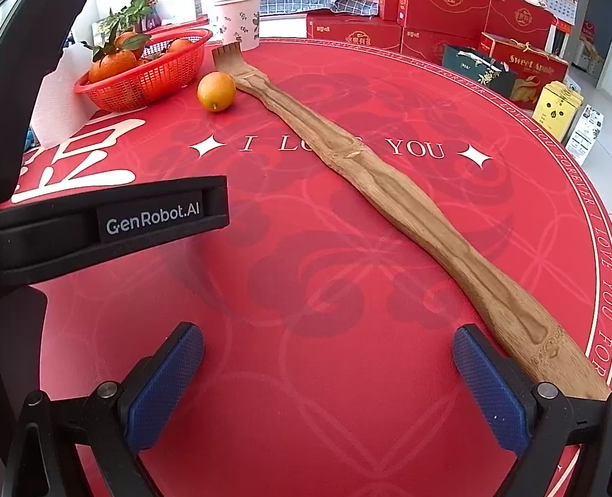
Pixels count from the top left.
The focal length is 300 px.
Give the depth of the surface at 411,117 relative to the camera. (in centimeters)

21.6

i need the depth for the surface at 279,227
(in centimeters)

15.2

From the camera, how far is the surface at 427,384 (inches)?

4.0

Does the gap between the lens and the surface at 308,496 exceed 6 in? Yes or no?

No

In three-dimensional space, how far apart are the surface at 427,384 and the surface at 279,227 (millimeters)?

100

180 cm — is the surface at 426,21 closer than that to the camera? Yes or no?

Yes

